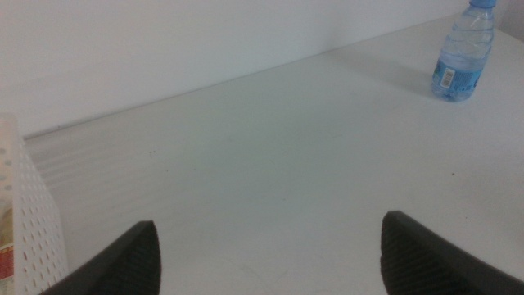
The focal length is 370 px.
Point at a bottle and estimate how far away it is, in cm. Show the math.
Pixel: (464, 52)
Edges: (446, 39), (488, 57)
Size in the image = √((488 - 446)² + (57 - 39)²) = 46 px
Physical size ≈ 6.2 cm
Distance from the camera = focal length × physical size / size in the image = 370 × 6.2 / 46 = 49.9 cm
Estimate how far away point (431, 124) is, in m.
0.56
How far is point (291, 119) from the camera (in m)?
0.59
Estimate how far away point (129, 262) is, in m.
0.09
